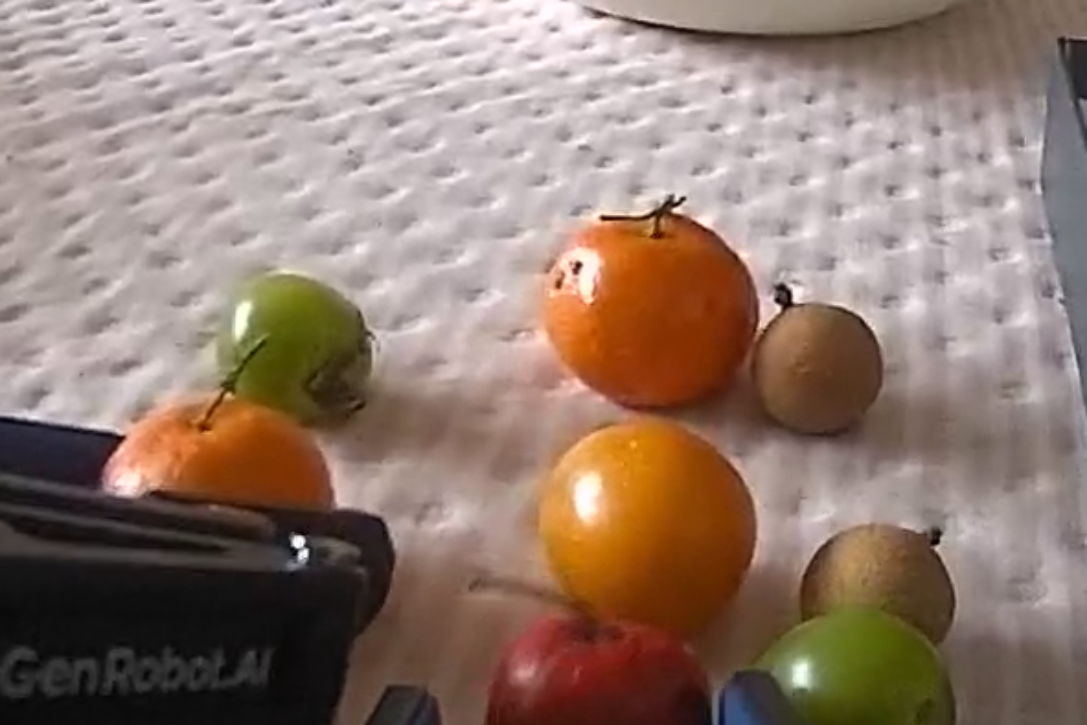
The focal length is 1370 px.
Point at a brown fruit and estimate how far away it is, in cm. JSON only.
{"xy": [817, 361], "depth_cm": 23.7}
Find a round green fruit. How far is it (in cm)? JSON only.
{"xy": [297, 345], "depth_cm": 24.1}
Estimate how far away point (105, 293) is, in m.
0.296
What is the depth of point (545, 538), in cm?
20.2
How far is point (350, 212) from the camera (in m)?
0.328
